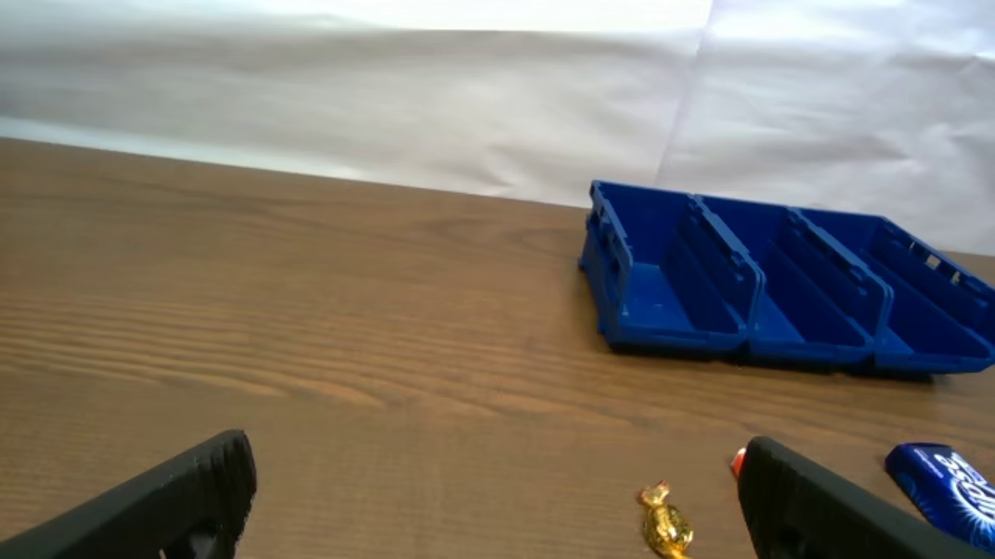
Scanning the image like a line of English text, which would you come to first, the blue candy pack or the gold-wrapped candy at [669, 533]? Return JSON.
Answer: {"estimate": "the gold-wrapped candy"}
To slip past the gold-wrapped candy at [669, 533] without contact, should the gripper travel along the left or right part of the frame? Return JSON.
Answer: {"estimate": "left"}
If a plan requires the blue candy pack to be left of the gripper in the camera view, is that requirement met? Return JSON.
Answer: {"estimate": "no"}
